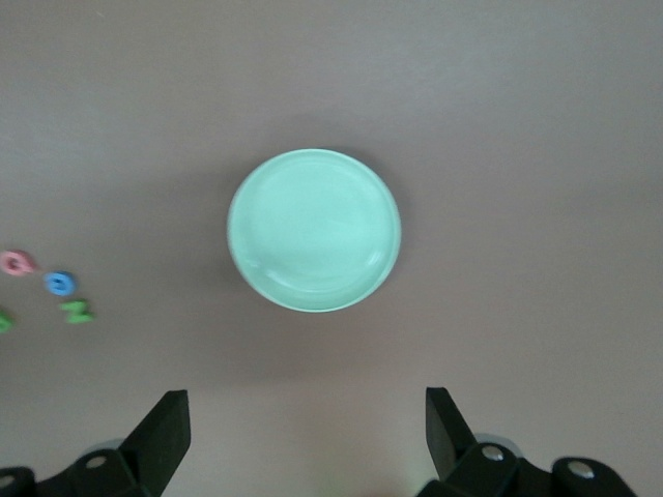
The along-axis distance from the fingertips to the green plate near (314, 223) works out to 33 centimeters.
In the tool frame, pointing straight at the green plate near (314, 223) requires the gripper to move up.
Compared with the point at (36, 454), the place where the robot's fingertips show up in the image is higher.
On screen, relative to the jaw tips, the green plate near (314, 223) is higher.
